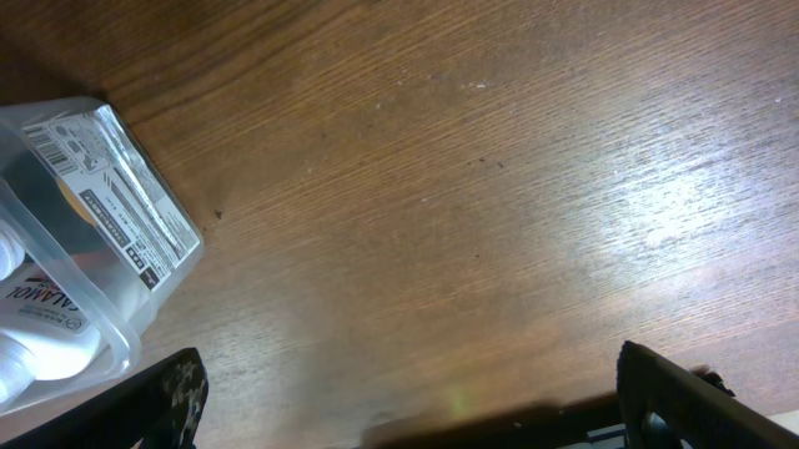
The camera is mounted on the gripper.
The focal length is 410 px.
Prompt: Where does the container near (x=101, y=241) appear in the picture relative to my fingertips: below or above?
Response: above

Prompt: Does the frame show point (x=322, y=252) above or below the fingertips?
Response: above

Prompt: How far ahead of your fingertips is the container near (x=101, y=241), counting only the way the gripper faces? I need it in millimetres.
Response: 94 mm

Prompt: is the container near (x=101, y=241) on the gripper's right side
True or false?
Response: false

